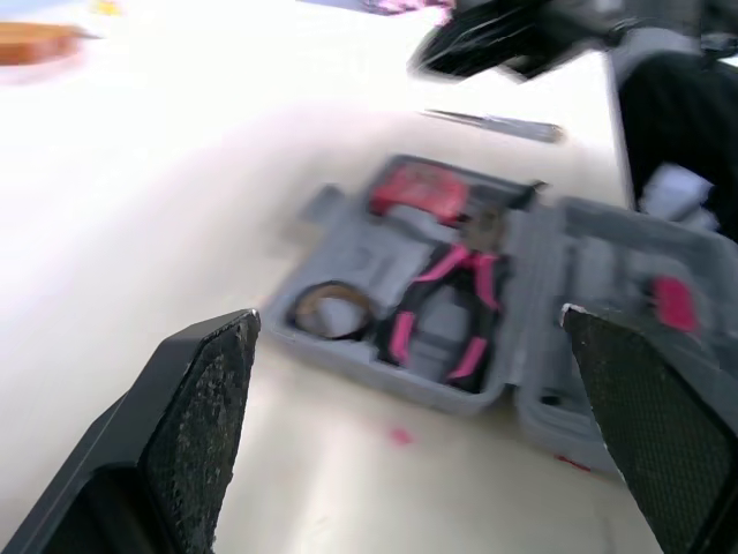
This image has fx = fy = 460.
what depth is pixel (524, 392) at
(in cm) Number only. 19.2
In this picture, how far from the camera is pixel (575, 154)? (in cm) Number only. 41.2
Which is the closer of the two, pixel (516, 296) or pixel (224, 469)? pixel (224, 469)
